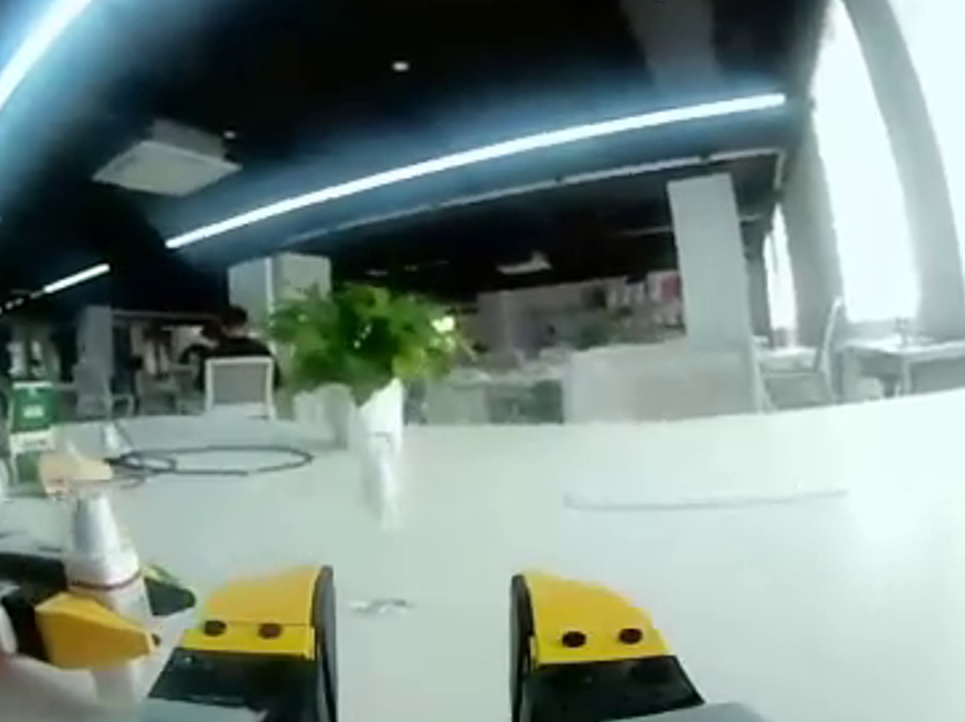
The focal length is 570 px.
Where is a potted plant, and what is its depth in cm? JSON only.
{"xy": [361, 339], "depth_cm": 95.4}
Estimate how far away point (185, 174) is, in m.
3.738
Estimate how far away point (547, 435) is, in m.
1.090
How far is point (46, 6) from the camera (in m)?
1.973
